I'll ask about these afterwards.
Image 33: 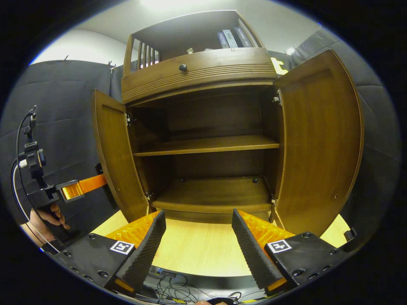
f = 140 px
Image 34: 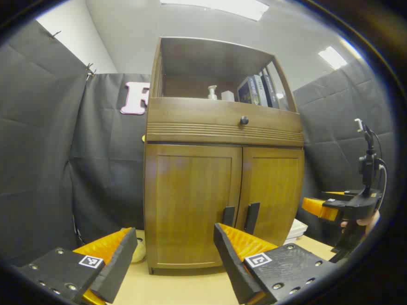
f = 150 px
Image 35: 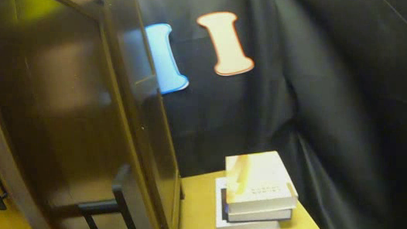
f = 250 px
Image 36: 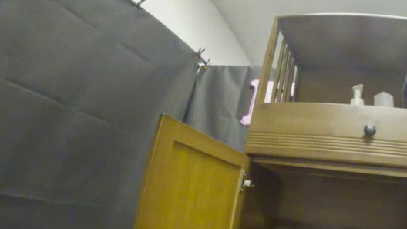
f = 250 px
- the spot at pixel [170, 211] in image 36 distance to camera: 38.4 cm
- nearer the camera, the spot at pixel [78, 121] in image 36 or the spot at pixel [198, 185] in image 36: the spot at pixel [198, 185] in image 36
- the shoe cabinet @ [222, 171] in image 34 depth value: 33.4 cm
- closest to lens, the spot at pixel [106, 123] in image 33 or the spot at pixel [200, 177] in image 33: the spot at pixel [106, 123] in image 33
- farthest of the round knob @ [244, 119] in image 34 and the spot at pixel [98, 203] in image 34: the spot at pixel [98, 203] in image 34
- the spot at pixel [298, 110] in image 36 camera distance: 54.4 cm
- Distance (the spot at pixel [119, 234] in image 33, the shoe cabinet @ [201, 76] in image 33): 44.5 cm
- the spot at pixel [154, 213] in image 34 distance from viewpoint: 29.6 cm
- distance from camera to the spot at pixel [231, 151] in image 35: 96.3 cm
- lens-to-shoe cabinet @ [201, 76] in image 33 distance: 35.6 cm
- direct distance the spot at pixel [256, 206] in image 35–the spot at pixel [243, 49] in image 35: 69.1 cm
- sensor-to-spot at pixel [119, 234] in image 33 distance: 7.7 cm
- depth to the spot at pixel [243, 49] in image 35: 95.4 cm
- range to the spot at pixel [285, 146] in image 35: 97.5 cm
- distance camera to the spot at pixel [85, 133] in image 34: 66.2 cm
